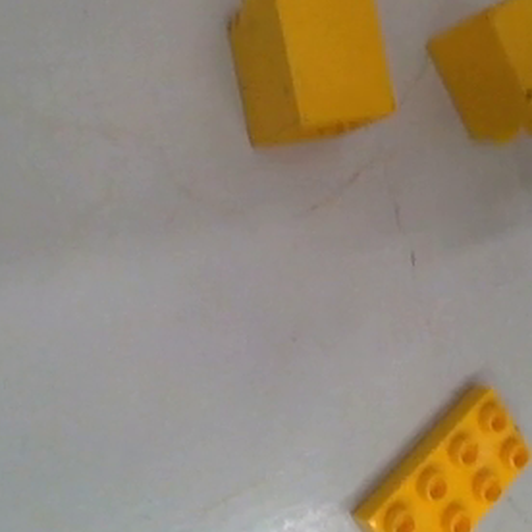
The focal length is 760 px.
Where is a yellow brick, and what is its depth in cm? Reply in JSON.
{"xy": [305, 35], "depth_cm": 20.1}
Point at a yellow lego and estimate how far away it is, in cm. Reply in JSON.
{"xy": [438, 492], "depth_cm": 24.1}
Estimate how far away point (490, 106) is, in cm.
25.3
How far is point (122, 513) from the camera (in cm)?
20.1
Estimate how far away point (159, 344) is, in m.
0.209
